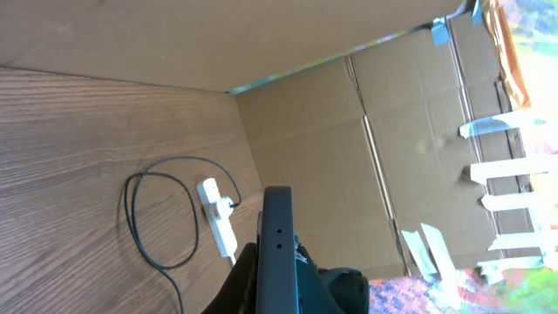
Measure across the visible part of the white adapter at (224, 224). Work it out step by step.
True size ≈ 20.8 cm
Edges: (208, 178), (234, 251)
Size in the image = √((234 - 208)² + (251 - 178)²) = 77 px
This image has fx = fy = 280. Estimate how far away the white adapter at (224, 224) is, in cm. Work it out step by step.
Depth = focal length · true size / size in the image = 280 · 20.8 / 77 = 75.6 cm
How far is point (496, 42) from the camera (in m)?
0.833
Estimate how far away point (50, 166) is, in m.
0.409
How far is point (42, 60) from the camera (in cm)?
40.9
